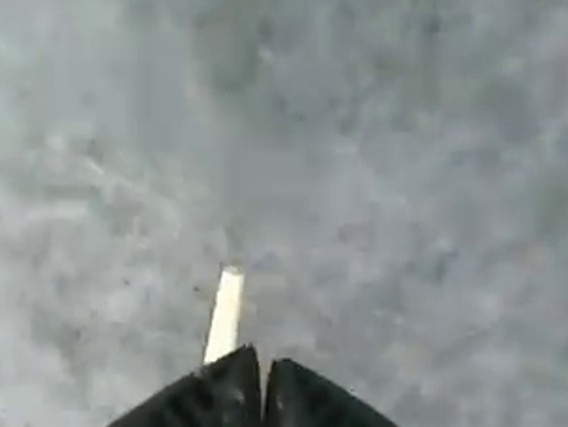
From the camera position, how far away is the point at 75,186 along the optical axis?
16.6cm

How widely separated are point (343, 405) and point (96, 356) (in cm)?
7.5

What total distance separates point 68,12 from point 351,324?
0.079 meters

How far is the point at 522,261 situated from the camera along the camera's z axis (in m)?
0.160

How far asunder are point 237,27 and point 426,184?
0.148 feet

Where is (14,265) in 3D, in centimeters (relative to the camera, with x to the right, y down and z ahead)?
(-5.4, 1.0, 17.2)

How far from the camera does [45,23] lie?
0.517 feet

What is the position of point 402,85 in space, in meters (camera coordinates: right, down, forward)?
(0.022, -0.023, 0.154)

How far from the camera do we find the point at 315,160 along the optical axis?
0.159 metres

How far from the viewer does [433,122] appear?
155 millimetres

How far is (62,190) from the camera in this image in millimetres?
167

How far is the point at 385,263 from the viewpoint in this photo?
0.163 m

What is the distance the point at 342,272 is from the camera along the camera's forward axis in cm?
16.5

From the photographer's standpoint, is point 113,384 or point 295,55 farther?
point 113,384

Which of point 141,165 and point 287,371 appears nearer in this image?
point 287,371

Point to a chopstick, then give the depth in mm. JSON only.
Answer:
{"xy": [227, 298], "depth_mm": 169}

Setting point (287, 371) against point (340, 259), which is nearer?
point (287, 371)
